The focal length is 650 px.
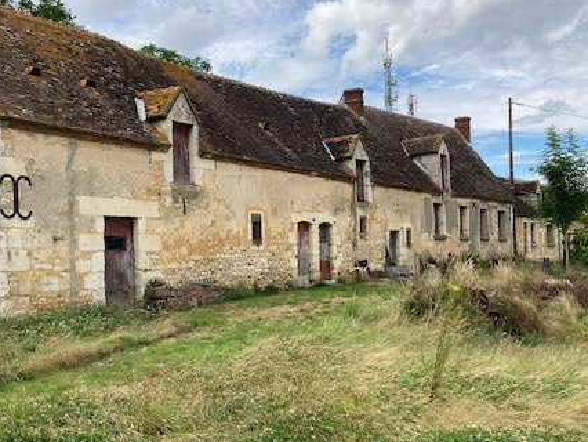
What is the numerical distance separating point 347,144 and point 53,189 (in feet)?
37.3

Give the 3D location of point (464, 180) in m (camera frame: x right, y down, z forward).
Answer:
(7.48, -1.78, 29.08)

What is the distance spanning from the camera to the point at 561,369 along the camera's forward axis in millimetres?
6817

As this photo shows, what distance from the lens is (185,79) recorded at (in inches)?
730

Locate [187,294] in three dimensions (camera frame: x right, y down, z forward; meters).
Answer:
(-2.38, 1.64, 14.22)

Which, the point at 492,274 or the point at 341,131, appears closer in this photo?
the point at 492,274

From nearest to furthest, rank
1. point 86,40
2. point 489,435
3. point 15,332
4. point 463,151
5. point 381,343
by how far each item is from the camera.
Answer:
1. point 489,435
2. point 381,343
3. point 15,332
4. point 86,40
5. point 463,151

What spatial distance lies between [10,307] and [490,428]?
9.00 metres

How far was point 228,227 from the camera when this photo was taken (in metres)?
16.3

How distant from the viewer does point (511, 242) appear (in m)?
32.5

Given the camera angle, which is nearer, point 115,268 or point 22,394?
point 22,394

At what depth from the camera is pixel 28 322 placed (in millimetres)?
10952

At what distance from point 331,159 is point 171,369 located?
14.3 metres

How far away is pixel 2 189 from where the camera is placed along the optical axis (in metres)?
11.3

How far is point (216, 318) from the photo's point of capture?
12.5 meters

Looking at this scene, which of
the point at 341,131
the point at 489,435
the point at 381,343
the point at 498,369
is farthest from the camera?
the point at 341,131

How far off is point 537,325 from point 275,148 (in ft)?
32.9

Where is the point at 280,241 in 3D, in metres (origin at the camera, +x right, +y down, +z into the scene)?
(-0.38, 0.57, 18.31)

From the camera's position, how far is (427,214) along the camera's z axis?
25.6 metres

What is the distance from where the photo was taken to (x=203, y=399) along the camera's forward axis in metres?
5.76

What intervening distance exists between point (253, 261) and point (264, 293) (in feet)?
3.09

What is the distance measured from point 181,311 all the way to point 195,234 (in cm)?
238

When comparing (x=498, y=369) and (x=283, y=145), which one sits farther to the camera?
(x=283, y=145)
